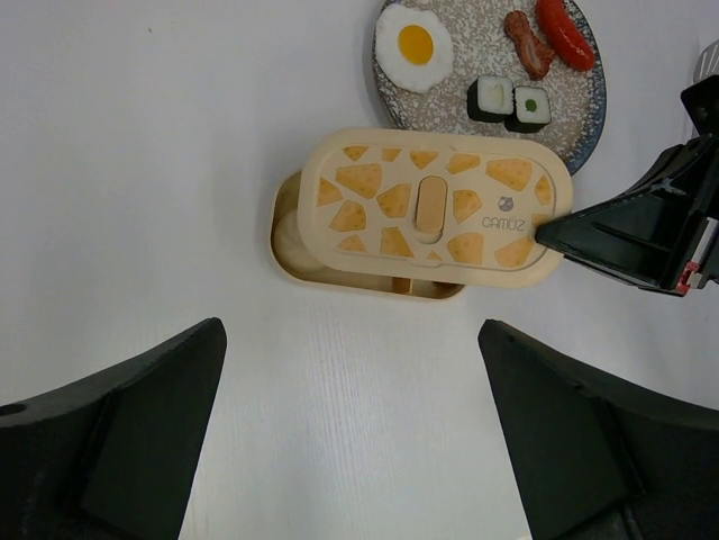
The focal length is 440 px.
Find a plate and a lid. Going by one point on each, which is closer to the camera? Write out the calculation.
Plate: pixel (473, 21), depth: about 47.0 cm
Lid: pixel (435, 207), depth: about 29.8 cm
Depths: 29.8 < 47.0
Answer: lid
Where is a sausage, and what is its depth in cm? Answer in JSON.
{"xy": [565, 38], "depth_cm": 47.0}
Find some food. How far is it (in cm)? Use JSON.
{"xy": [412, 44], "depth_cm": 43.2}
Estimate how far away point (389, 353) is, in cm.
41.8
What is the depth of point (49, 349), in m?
0.349
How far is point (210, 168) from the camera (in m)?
0.395
